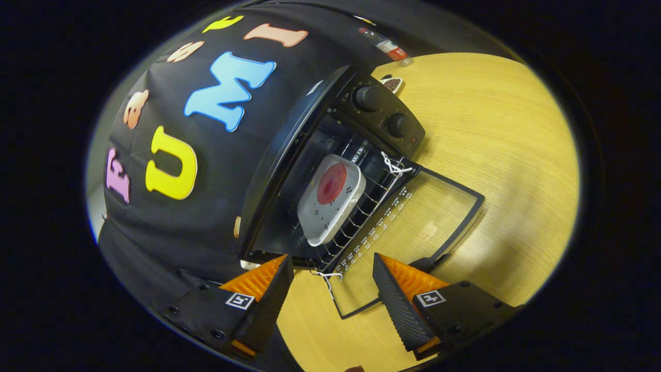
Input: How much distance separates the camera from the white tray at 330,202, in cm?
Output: approximately 24.9 cm
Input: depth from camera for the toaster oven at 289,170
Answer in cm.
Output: approximately 17.6 cm
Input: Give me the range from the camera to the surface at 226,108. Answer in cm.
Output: approximately 47.0 cm
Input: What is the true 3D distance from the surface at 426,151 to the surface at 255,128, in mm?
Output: approximately 575 mm
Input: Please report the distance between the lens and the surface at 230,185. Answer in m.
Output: approximately 0.595 m
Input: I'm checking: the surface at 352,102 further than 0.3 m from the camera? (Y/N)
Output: N
